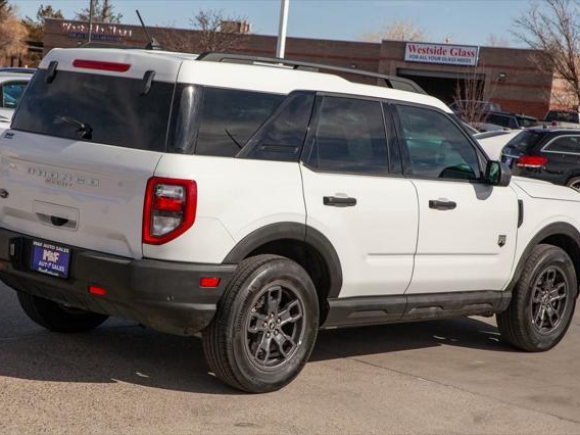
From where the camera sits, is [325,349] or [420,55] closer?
[325,349]

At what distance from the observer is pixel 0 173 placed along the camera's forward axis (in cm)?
612

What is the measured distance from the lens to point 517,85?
57.2 metres

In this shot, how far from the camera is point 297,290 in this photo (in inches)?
231

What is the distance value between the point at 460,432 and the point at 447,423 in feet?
0.48

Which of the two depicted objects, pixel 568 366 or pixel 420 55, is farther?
pixel 420 55

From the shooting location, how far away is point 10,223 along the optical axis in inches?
239

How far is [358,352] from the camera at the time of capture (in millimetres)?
7157

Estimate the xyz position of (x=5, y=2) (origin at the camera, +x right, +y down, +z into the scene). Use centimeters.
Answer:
(-1987, -1502, 6938)

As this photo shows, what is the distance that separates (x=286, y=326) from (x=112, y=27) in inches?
2328

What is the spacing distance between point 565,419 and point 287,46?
56.9 meters

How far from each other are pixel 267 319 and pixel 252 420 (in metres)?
0.68

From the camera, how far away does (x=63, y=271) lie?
563 centimetres

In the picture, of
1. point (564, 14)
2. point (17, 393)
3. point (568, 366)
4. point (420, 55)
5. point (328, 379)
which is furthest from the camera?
point (420, 55)

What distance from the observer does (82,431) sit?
4.87 m

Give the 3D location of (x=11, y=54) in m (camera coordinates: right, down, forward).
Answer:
(-18.49, -10.83, 66.02)

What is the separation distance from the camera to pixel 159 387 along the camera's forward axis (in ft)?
18.9

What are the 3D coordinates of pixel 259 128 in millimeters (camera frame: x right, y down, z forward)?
(-174, -516, 5749)

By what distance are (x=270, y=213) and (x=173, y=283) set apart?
2.36 feet

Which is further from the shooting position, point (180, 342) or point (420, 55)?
point (420, 55)

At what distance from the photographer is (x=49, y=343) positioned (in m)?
6.51

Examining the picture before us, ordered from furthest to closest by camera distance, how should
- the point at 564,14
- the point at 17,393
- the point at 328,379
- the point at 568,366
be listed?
the point at 564,14 → the point at 568,366 → the point at 328,379 → the point at 17,393

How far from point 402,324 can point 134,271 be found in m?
3.59
